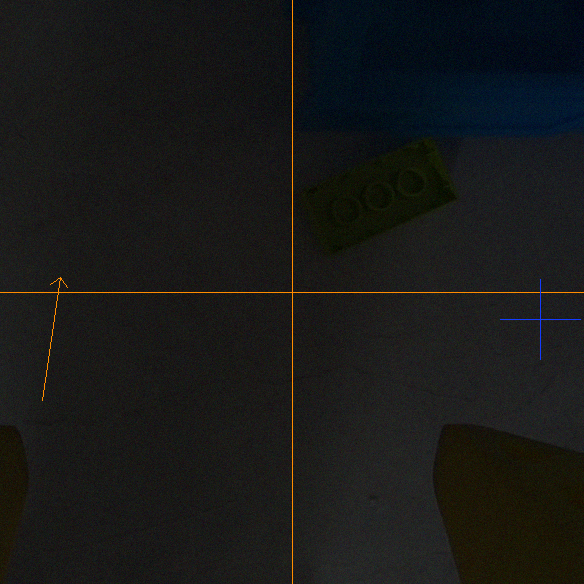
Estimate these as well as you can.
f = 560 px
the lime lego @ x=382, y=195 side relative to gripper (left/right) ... Right
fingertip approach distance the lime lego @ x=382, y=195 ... 6.3 inches
